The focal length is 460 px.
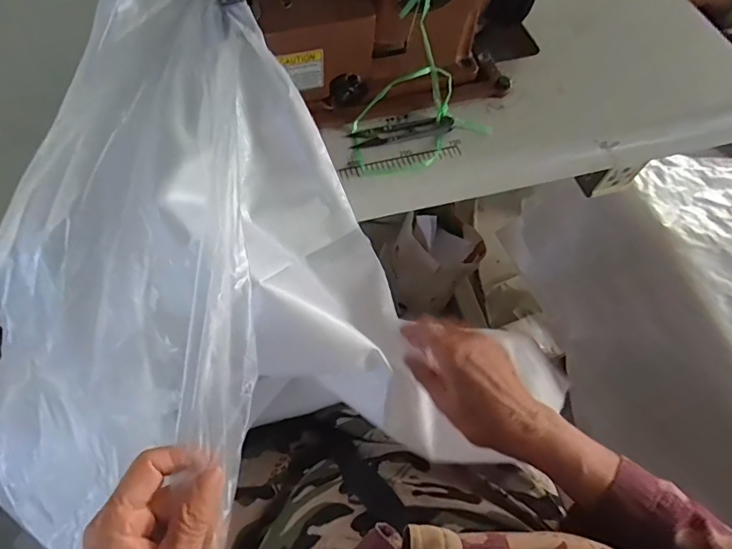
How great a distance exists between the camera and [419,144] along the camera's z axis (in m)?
0.459

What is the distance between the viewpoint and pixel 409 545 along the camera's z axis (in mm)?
269

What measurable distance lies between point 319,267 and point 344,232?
0.042m

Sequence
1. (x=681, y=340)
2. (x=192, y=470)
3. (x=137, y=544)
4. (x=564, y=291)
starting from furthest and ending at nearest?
(x=564, y=291)
(x=681, y=340)
(x=192, y=470)
(x=137, y=544)

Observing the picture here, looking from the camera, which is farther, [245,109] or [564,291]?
[564,291]

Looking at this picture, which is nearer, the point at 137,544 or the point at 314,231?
the point at 137,544

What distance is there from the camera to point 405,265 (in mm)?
1001

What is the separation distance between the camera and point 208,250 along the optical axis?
306mm

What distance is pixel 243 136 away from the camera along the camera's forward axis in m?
0.390

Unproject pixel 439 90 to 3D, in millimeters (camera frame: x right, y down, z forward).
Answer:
(69, -179, 461)

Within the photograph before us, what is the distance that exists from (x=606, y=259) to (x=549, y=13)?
1.227ft

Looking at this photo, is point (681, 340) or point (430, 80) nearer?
point (430, 80)

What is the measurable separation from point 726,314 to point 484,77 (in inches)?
17.46

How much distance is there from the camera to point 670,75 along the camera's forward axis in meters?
0.628

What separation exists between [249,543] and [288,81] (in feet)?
1.322

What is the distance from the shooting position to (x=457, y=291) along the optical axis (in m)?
1.111

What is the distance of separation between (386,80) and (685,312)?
50.7 cm

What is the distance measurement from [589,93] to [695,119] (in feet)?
0.507

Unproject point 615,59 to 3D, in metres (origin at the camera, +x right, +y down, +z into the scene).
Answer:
(0.341, -0.298, 0.686)

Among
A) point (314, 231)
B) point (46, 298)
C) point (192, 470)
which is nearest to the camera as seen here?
point (192, 470)

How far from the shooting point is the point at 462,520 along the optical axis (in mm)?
368

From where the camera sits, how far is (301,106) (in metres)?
0.389

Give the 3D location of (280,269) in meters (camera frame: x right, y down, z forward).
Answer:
(-0.081, -0.005, 0.423)
